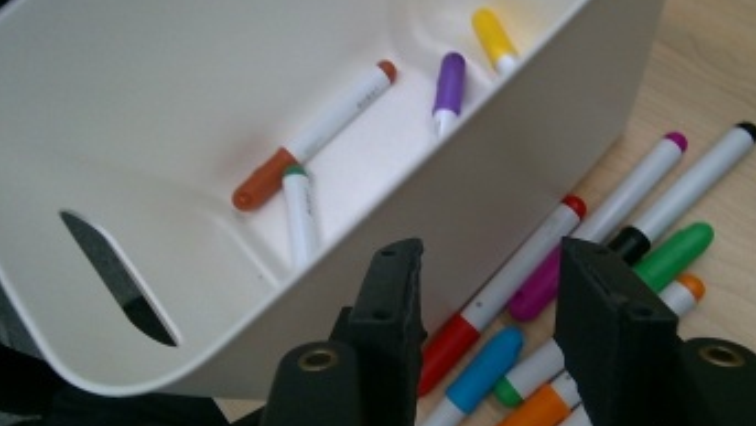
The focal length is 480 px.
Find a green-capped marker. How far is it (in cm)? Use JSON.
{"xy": [668, 254], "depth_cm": 23.2}
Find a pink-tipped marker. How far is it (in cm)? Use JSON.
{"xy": [644, 177], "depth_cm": 25.1}
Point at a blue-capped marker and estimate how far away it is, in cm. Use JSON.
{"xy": [468, 393], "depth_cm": 22.7}
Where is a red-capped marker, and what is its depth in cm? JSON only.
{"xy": [501, 294], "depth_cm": 24.3}
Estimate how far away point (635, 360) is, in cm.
7.1
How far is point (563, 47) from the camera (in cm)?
14.2
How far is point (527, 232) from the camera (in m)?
0.248
